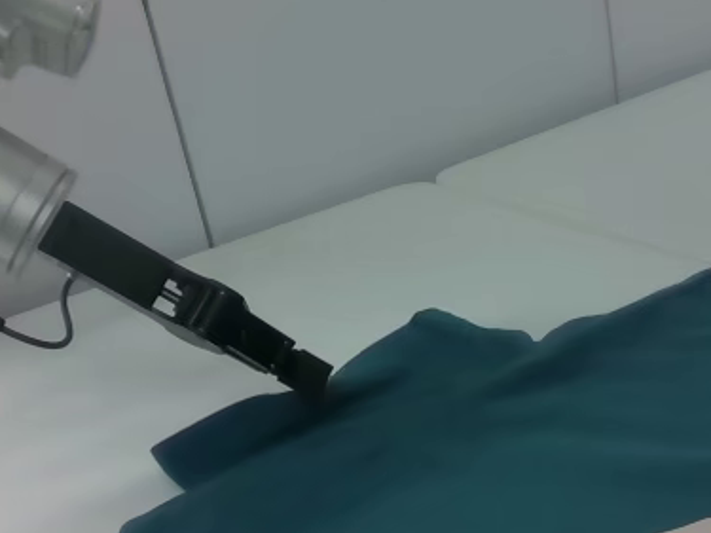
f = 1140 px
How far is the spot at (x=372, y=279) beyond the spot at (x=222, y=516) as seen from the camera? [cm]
The distance from the camera to the spot at (x=372, y=279) exceeds that to the spot at (x=222, y=516) by 25.5 cm.
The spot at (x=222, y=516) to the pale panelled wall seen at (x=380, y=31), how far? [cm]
Measured in 3D, the distance from the spot at (x=222, y=516) to the pale panelled wall seen at (x=380, y=31) is 51.8 cm.
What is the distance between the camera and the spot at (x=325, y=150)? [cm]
From the viewpoint of this photo, the spot at (x=325, y=150) is 91.4 cm away.
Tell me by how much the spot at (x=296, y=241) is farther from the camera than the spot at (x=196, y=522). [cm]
In this image, the spot at (x=296, y=241) is behind the spot at (x=196, y=522) by roughly 36.0 cm.
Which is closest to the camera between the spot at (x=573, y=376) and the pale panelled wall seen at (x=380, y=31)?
Comparing how far the spot at (x=573, y=376) and the pale panelled wall seen at (x=380, y=31) are from the camera, the nearer is the spot at (x=573, y=376).
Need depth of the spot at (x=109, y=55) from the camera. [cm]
The image puts the spot at (x=109, y=55) at a depth of 83.2 cm.
